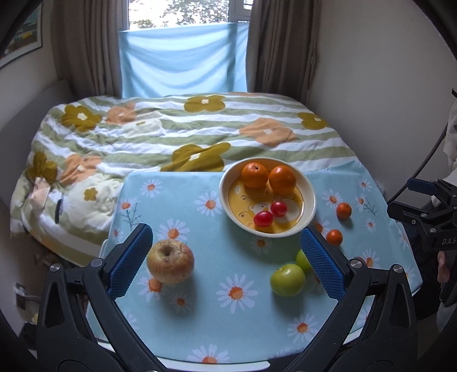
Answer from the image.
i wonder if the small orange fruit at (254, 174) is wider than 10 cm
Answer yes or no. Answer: No
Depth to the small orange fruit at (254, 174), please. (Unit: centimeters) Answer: Maybe 35.1 cm.
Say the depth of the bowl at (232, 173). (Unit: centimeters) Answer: 37.9 cm from the camera.
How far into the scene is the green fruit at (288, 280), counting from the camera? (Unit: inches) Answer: Roughly 8.1 in from the viewpoint.
